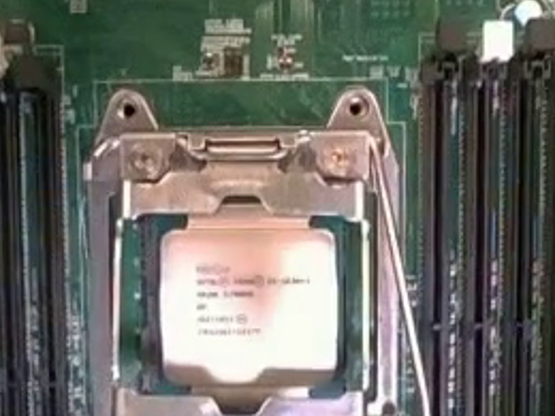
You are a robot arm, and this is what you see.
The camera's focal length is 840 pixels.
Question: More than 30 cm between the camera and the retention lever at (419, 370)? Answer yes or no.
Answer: No.

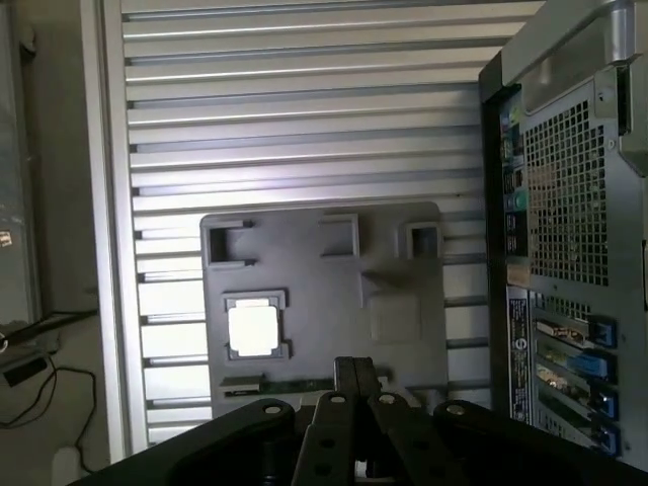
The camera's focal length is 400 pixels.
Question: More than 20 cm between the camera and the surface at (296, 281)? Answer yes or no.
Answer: Yes.

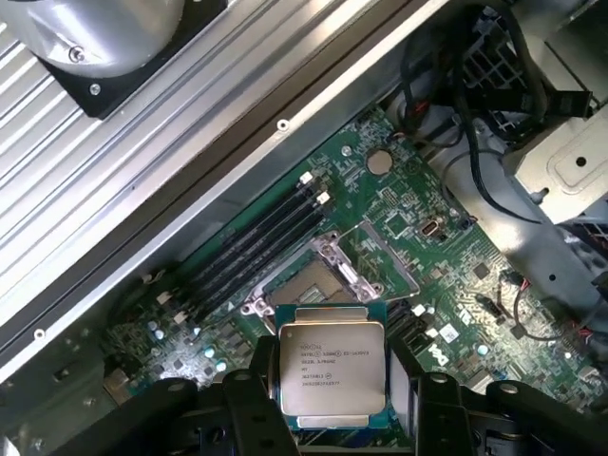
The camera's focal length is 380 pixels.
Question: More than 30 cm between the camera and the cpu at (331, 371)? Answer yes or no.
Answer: No.

